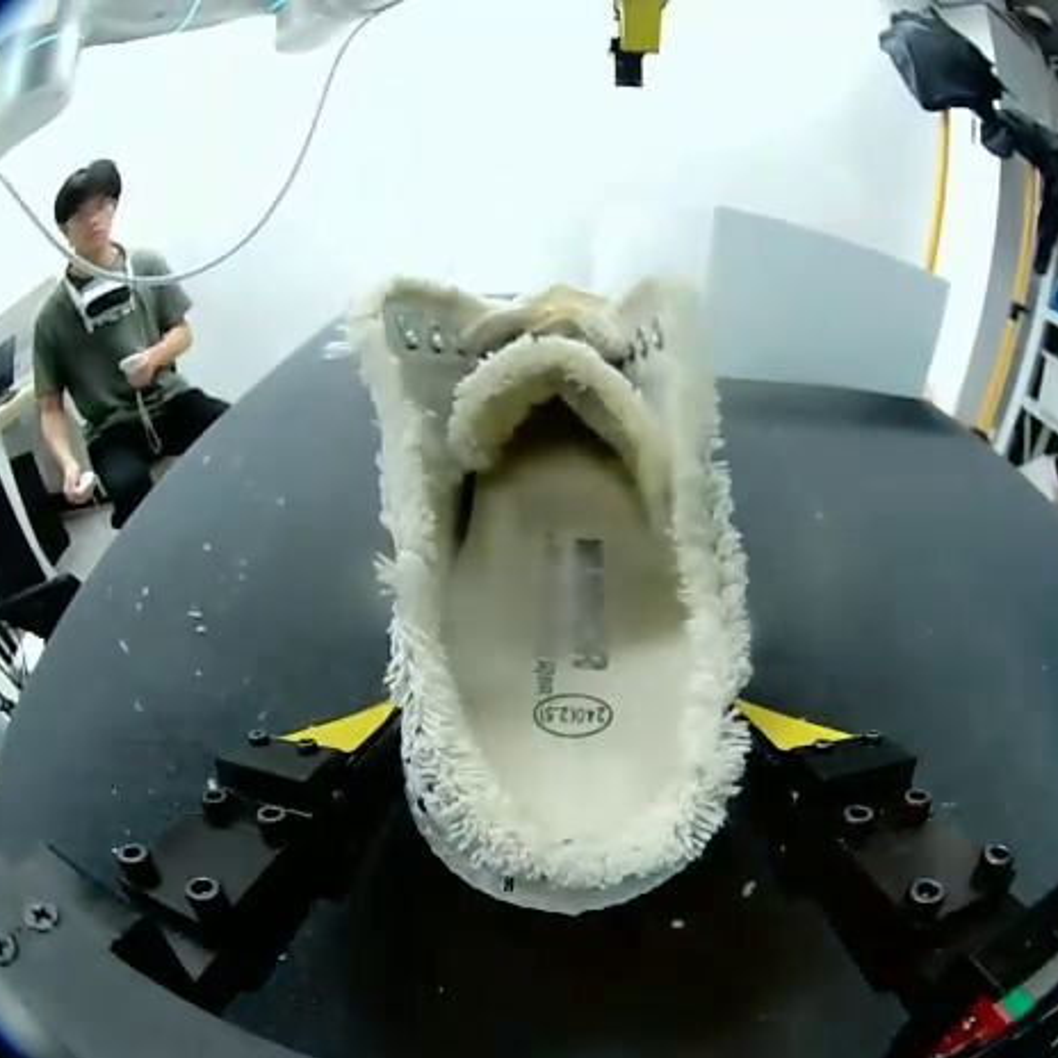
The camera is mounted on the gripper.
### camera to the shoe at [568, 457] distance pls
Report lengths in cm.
It's roughly 15.4cm from the lens.

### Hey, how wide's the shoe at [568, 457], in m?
The shoe at [568, 457]: about 0.072m.

